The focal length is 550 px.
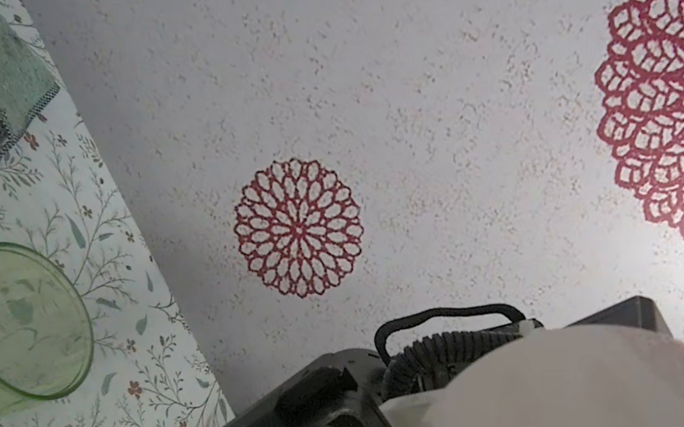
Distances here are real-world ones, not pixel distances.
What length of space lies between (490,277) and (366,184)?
0.196m

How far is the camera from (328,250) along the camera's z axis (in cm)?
73.4

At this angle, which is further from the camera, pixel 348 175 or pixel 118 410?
pixel 348 175

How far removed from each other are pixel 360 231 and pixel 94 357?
0.336 meters

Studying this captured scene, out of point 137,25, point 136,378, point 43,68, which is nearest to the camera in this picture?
point 136,378

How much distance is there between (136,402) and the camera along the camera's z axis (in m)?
0.557

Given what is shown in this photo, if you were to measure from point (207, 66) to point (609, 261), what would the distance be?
54.7 cm

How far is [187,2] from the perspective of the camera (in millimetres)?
720

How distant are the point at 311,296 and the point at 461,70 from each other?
12.91 inches

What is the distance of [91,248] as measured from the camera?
60.5 centimetres

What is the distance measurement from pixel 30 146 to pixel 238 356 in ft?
1.139

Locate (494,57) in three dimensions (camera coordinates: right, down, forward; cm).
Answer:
(17.9, -16.5, 66.3)

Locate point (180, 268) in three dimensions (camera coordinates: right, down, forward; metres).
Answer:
(-0.216, 0.076, 0.770)

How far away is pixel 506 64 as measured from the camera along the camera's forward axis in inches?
26.06

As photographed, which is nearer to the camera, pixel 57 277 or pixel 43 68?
pixel 57 277

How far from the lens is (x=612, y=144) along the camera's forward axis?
0.652m

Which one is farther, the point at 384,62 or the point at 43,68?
the point at 384,62

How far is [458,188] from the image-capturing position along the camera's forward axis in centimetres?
69.2

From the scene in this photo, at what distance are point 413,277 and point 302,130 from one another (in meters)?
0.223

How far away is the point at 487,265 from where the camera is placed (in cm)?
69.9

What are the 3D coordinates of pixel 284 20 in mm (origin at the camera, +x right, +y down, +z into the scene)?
(-64, -205, 704)

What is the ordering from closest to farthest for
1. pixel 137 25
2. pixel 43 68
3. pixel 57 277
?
1. pixel 57 277
2. pixel 43 68
3. pixel 137 25

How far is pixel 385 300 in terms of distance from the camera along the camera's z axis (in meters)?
0.730
